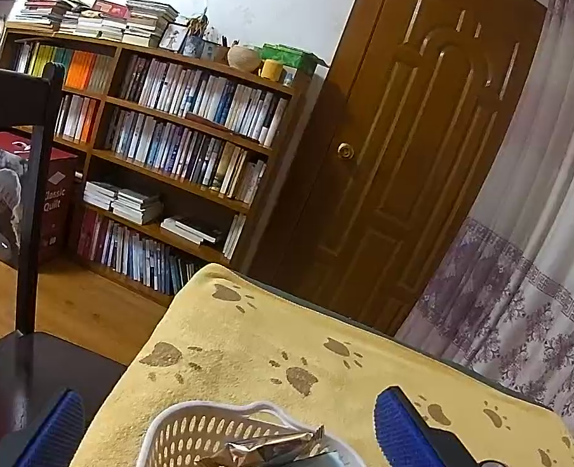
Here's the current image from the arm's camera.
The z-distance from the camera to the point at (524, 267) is 1.19 metres.
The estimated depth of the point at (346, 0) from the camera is 1.55 metres.
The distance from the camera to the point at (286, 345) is 0.46 metres.
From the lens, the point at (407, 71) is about 1.59 metres away.
